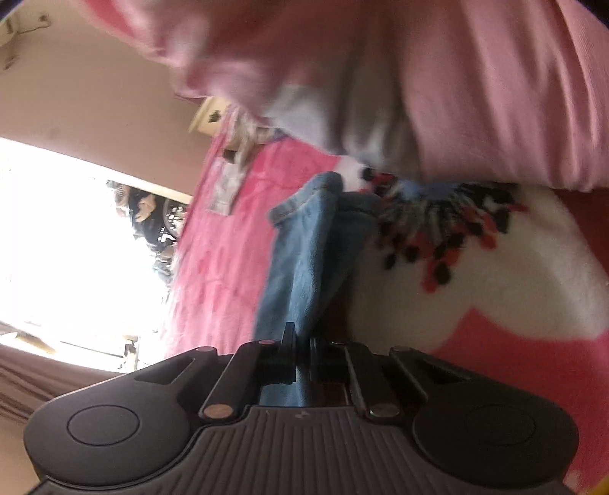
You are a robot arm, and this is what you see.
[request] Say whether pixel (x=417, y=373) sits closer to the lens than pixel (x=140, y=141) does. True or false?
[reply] true
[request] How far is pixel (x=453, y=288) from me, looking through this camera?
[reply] 0.10m
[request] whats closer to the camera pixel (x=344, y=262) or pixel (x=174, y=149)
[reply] pixel (x=344, y=262)
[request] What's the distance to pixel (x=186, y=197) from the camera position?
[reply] 1.62m
